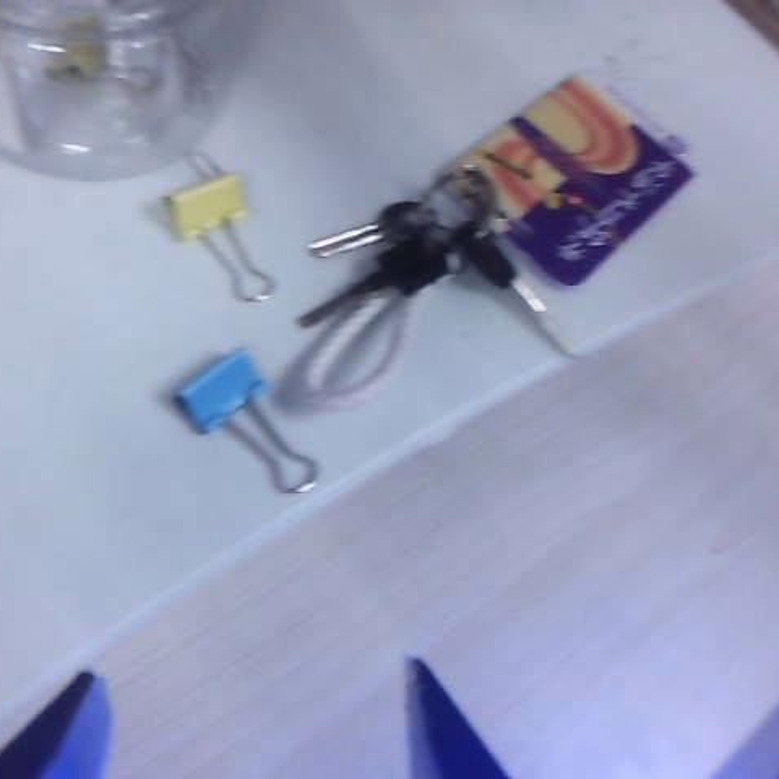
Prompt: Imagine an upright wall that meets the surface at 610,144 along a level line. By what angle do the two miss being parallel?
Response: 89°

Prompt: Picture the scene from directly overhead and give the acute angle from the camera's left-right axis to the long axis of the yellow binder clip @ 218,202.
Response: 62°

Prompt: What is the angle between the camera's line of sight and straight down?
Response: 30°

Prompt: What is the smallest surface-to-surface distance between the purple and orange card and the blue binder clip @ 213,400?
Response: 11.4 cm

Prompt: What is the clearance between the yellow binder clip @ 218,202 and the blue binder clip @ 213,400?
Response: 2.9 cm

